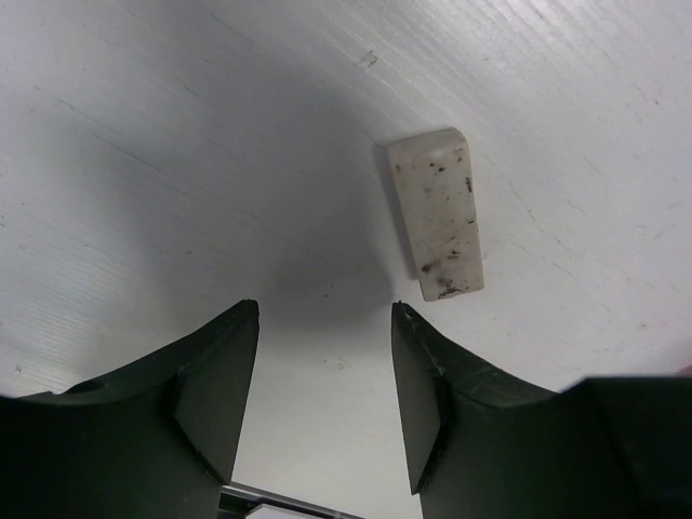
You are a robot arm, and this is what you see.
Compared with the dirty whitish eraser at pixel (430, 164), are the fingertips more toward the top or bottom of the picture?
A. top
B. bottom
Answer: B. bottom
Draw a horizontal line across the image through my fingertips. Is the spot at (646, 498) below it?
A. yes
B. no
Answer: A. yes
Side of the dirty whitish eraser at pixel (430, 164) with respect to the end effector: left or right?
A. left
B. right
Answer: B. right
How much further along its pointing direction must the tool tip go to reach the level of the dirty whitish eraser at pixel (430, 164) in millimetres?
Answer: 8 mm
